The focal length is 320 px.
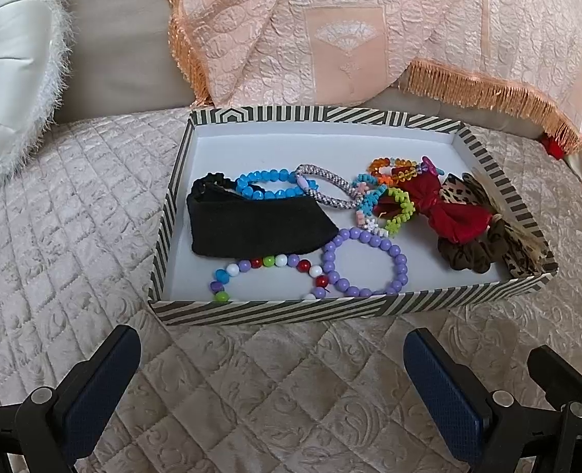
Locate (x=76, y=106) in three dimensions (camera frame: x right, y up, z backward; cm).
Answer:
(-35.0, 22.1, -40.4)

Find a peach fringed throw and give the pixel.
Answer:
(352, 7)

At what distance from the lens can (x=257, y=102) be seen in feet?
1.297

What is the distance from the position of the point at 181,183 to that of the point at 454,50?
1.265ft

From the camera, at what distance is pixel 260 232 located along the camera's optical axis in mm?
217

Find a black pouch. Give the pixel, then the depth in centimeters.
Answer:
(258, 225), 21.6 centimeters

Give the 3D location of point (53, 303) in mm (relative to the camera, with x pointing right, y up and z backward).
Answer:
(-194, -54, -202)

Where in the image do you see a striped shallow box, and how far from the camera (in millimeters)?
(326, 311), 194 millimeters

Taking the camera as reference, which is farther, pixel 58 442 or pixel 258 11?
pixel 258 11

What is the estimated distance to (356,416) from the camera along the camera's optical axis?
0.557ft

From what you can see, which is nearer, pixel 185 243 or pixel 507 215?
pixel 185 243

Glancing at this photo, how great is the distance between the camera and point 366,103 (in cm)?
40.3

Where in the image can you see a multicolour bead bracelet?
(266,271)

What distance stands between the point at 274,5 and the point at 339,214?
0.271 metres

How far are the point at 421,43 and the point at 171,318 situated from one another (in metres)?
0.413

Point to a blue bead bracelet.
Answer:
(268, 182)

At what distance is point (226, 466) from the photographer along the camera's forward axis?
5.68 inches

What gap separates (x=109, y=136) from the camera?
361 millimetres

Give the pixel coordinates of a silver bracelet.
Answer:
(324,187)

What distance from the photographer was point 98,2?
296mm

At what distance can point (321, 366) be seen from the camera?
19.1 cm

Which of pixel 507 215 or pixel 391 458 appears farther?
pixel 507 215

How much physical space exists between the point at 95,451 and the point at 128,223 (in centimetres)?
19.5
